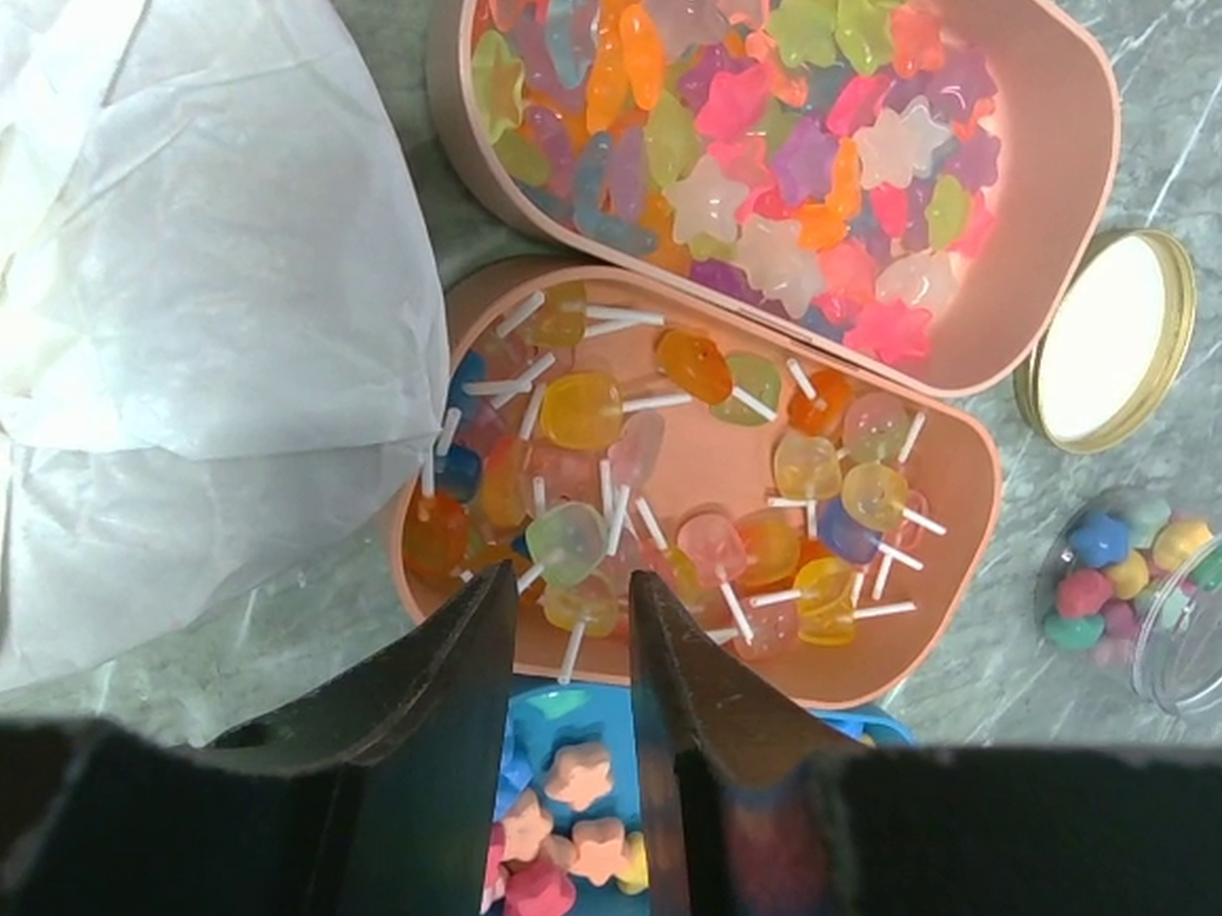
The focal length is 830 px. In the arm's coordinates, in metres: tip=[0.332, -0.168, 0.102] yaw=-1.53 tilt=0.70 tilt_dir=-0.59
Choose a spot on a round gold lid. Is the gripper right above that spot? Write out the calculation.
Round gold lid: pixel (1096, 376)
Where the gripper would land: (464, 477)
Gap right in the image ≈ 0.264 m
Gap up in the image ≈ 0.001 m
Image right, in the arm's axes = (cos(yaw), sin(yaw)) = (cos(-1.53), sin(-1.53)) = (0.041, -0.999)
Image up, in the arm's axes = (-sin(yaw), cos(yaw)) = (0.999, 0.041)
Move = gap right × image right + gap up × image up = 0.264 × (0.041, -0.999) + 0.001 × (0.999, 0.041) = (0.012, -0.264) m
Target = tip + move = (0.332, -0.168) + (0.012, -0.264) = (0.344, -0.432) m
Length of the move = √(0.012² + (-0.264)²) = 0.264 m
Lined up (within 0.02 m)? 0.264 ≥ 0.02, so no
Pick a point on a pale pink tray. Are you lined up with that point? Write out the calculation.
Pale pink tray: pixel (1058, 117)
Where the gripper would land: (464, 477)
Gap right in the image ≈ 0.180 m
Gap up in the image ≈ 0.091 m
Image right, in the arm's axes = (cos(yaw), sin(yaw)) = (cos(-1.53), sin(-1.53)) = (0.041, -0.999)
Image up, in the arm's axes = (-sin(yaw), cos(yaw)) = (0.999, 0.041)
Move = gap right × image right + gap up × image up = 0.180 × (0.041, -0.999) + 0.091 × (0.999, 0.041) = (0.098, -0.176) m
Target = tip + move = (0.332, -0.168) + (0.098, -0.176) = (0.430, -0.344) m
Length of the move = √(0.098² + (-0.176)²) = 0.201 m
Lined up (within 0.02 m)? 0.201 ≥ 0.02, so no
